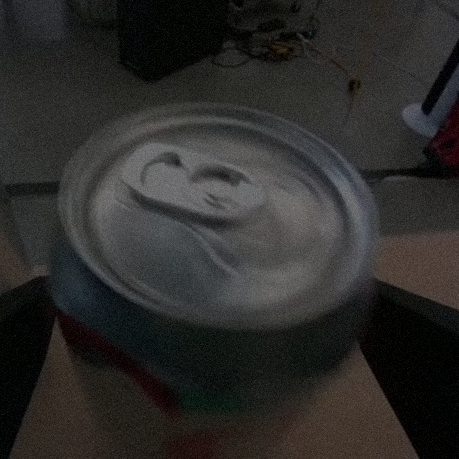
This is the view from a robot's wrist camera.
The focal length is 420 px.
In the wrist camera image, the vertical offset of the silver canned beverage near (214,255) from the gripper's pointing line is 2.4 centimeters up.
